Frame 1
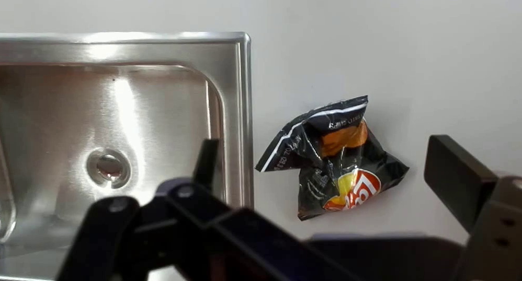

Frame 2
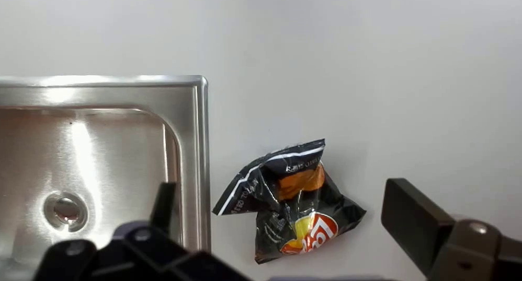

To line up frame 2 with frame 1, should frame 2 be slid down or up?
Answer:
up
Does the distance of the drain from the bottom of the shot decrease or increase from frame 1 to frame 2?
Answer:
decrease
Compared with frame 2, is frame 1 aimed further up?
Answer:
no
